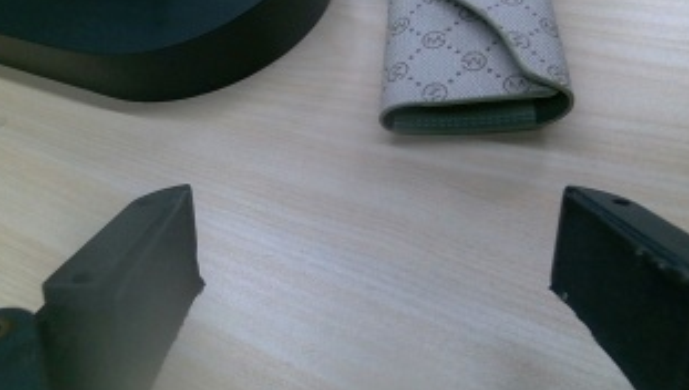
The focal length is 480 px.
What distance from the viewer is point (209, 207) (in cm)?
18.1

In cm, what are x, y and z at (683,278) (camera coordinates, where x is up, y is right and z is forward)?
(-1.1, 4.6, 6.6)

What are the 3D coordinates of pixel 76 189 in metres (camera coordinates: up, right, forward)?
(0.002, -0.112, 0.197)

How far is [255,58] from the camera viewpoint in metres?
0.211

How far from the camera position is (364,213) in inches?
6.61

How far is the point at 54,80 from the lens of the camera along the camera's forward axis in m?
0.239

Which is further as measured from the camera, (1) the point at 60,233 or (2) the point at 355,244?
(1) the point at 60,233

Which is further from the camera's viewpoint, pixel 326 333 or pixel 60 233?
pixel 60 233

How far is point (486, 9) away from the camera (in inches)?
6.67

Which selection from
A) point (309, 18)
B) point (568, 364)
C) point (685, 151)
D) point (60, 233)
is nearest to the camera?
point (568, 364)

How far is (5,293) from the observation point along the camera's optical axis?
175 mm

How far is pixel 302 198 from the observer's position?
176 mm

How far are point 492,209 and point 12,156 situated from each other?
0.688 feet

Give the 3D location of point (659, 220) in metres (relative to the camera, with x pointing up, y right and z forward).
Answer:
(-0.004, 0.052, 0.081)

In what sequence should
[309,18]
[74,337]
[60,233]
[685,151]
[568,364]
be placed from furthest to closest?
[309,18], [60,233], [685,151], [568,364], [74,337]

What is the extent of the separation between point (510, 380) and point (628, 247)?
71mm

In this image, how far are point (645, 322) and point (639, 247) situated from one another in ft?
0.037

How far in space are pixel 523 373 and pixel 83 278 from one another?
11.5cm

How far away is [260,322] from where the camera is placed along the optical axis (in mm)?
154

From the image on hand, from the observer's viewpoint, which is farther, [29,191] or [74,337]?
[29,191]

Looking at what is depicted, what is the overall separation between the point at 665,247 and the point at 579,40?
0.147 metres

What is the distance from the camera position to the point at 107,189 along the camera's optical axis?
0.638 feet

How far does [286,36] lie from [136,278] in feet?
0.545
